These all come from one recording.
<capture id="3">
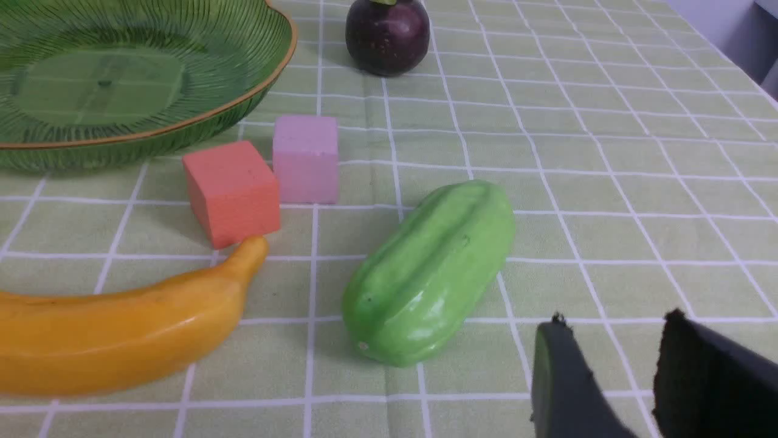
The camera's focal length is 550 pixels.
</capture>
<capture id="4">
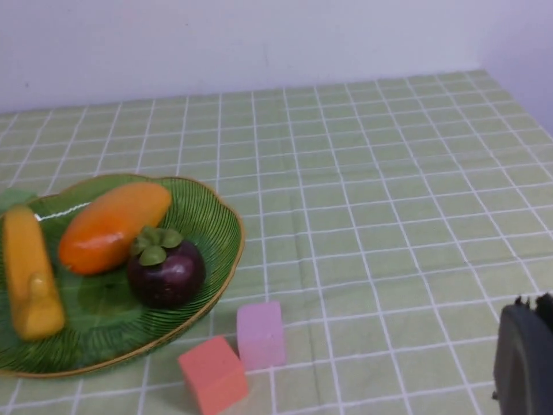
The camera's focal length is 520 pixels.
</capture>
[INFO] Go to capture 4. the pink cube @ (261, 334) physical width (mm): 35
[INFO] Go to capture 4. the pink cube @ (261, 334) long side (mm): 50
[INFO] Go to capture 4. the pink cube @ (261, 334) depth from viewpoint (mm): 397
